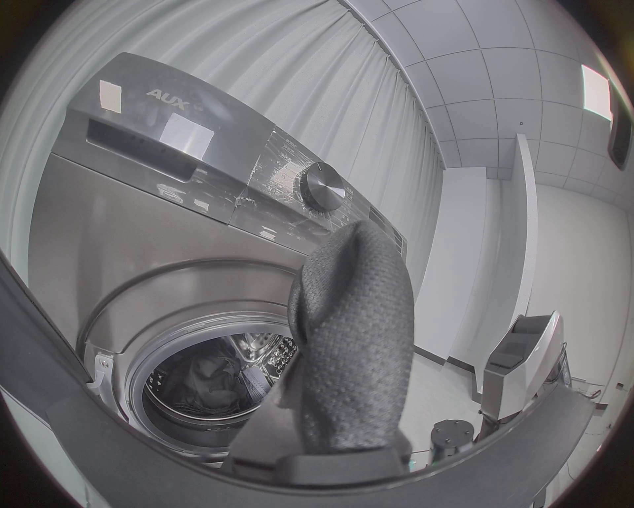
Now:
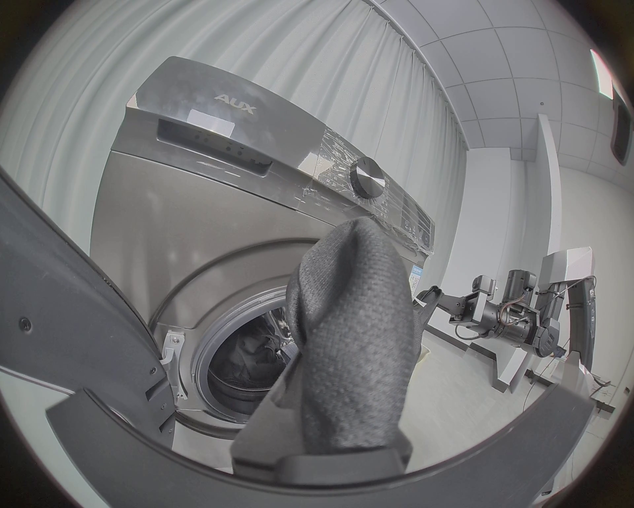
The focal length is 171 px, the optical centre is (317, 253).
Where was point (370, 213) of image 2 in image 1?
[326, 229]
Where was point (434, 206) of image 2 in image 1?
[409, 223]
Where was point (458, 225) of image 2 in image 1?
[433, 242]
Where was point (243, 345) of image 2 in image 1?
[197, 368]
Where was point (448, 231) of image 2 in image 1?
[424, 248]
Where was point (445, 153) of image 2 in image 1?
[422, 172]
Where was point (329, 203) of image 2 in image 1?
[271, 216]
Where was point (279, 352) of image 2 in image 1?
[241, 376]
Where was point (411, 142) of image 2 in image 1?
[388, 160]
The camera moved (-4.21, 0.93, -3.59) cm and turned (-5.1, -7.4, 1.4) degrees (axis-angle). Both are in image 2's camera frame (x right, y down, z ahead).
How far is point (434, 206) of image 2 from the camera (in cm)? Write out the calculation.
Same point in image 1: (409, 223)
Lens distortion: too large to triangulate
Depth by eye ≈ 144.7 cm
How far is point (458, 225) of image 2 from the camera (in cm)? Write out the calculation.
Same point in image 1: (433, 242)
Lens distortion: too large to triangulate
Depth by eye ≈ 196.6 cm
